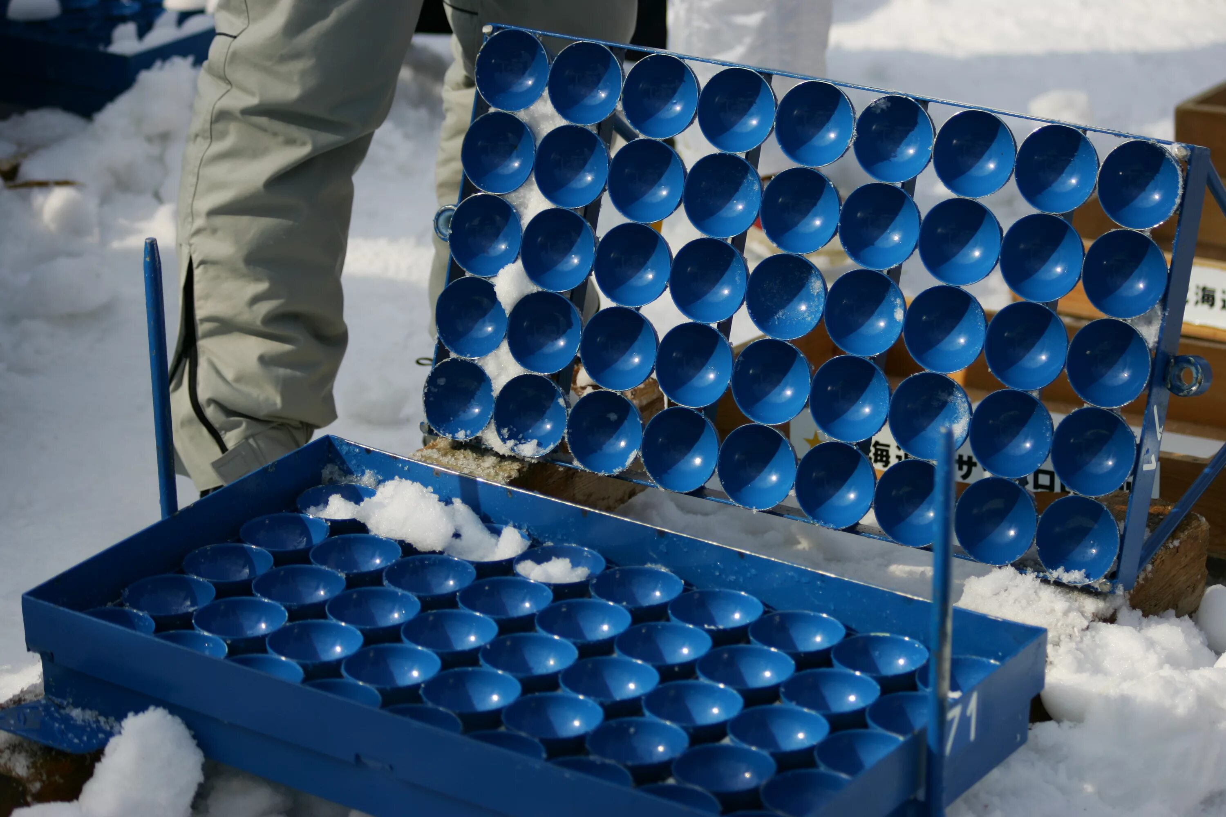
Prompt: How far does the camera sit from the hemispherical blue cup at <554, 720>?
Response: 154.7 centimeters

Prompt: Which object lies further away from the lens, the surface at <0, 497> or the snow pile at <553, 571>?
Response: the surface at <0, 497>

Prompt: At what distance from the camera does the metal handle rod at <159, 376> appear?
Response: 173.1 centimeters

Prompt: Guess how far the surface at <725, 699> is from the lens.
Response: 155.8 centimeters

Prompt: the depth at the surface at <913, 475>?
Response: 177.9 centimeters

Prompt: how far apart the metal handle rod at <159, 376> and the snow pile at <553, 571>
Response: 35.3 centimeters

